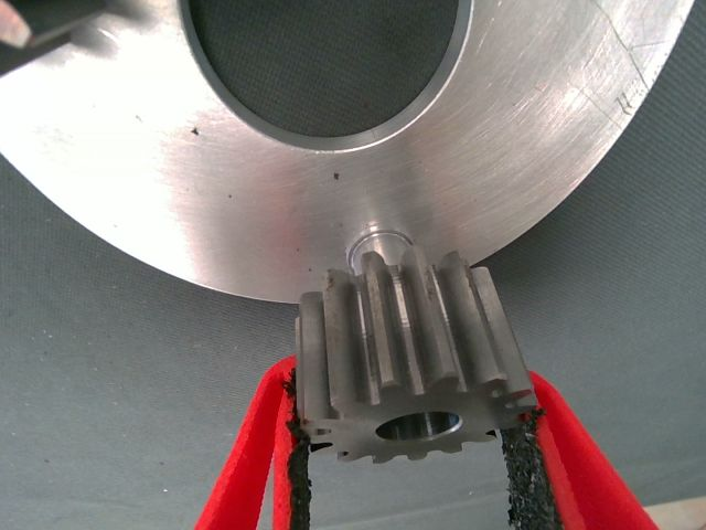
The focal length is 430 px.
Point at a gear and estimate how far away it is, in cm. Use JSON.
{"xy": [410, 364], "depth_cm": 6.7}
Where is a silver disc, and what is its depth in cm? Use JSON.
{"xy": [244, 207], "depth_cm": 9.3}
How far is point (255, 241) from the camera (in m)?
0.098
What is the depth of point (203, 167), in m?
0.087
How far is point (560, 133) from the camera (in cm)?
9.1
